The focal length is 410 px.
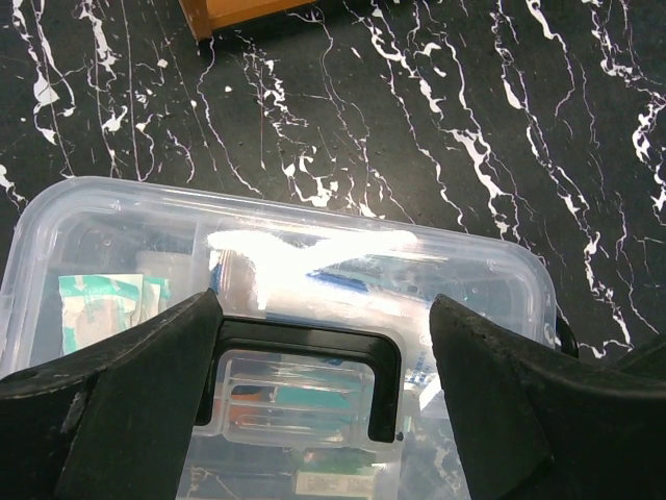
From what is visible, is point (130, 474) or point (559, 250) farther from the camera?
point (559, 250)

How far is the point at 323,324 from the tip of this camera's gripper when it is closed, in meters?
0.013

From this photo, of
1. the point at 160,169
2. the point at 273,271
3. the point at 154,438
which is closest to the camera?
the point at 154,438

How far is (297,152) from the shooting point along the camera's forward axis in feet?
0.975

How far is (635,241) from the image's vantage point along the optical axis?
33.8 cm

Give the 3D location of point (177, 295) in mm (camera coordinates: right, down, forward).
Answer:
(-59, 17, 162)

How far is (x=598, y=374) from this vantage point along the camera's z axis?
0.079 m

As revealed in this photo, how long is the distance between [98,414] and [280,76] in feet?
0.909

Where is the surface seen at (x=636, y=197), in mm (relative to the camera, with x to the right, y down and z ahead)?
(263, -47, 342)

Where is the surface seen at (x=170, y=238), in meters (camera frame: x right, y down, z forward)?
(-0.061, -0.006, 0.160)

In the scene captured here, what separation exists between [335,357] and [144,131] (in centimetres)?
21.9

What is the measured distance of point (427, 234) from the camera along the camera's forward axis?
0.569 feet

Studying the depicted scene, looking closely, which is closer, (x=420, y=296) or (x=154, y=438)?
(x=154, y=438)

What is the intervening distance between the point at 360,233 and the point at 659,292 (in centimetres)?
31.7

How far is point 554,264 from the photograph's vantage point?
1.060 feet

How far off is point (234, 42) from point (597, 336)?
36.3cm

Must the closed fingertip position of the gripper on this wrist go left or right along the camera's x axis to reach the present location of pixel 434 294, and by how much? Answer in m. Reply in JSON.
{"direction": "right", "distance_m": 0.047}

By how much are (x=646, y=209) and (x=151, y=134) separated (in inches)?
15.79

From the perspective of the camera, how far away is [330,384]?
0.515ft

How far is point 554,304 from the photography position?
173 mm

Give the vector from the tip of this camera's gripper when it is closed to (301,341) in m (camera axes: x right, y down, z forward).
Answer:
(-0.007, 0.014, 0.004)

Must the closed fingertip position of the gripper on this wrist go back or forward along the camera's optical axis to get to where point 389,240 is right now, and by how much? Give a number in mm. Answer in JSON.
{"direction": "forward", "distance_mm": 21}

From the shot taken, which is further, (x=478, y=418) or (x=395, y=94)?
(x=395, y=94)

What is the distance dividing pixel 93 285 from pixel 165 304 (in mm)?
28

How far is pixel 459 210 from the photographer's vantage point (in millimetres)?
314

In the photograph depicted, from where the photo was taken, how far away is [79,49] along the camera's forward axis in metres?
0.279

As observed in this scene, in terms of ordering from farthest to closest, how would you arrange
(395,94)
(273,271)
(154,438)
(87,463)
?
(395,94), (273,271), (154,438), (87,463)
